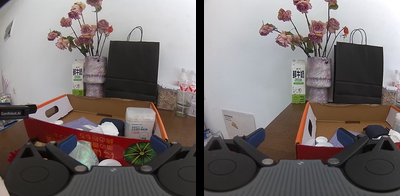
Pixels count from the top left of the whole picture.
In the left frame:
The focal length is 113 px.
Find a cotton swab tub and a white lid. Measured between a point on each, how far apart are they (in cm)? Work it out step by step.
Cotton swab tub: pixel (139, 123), depth ≈ 23.5 cm
White lid: pixel (110, 163), depth ≈ 18.1 cm
Difference in the image plane ≈ 8.9 cm
Depth difference = 23.5 − 18.1 = 5.4 cm
Distance = √(difference in the image plane² + depth difference²) = √(8.9² + 5.4²) = 10.4 cm
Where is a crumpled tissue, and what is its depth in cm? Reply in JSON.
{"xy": [105, 128], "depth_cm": 21.6}
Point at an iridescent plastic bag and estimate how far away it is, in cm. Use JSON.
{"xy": [83, 152], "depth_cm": 15.2}
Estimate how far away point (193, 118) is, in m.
0.427
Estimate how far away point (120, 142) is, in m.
0.173
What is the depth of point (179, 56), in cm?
50.2
